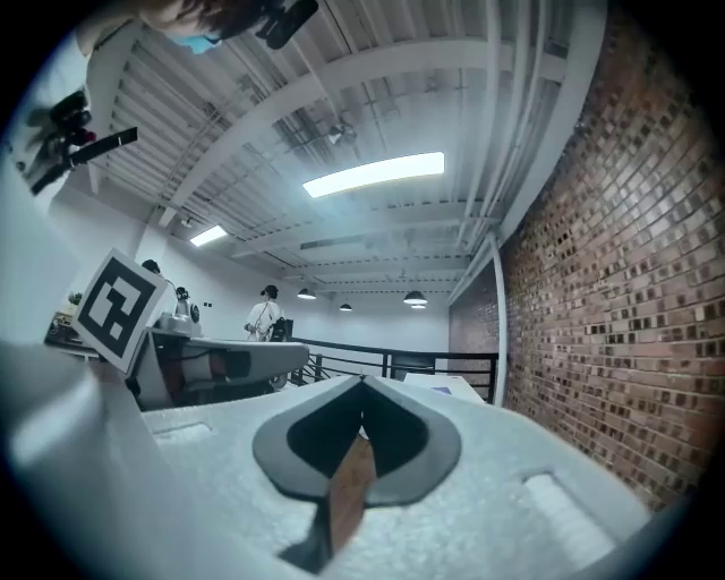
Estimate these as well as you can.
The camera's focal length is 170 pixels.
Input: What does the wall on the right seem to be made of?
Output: It seems to be made of brick.
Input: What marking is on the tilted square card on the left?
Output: A black and white fiducial marker pattern
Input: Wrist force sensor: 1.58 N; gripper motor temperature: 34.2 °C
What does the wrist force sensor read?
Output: 1.58 N
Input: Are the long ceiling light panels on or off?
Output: On
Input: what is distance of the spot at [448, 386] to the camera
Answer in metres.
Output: 1.28
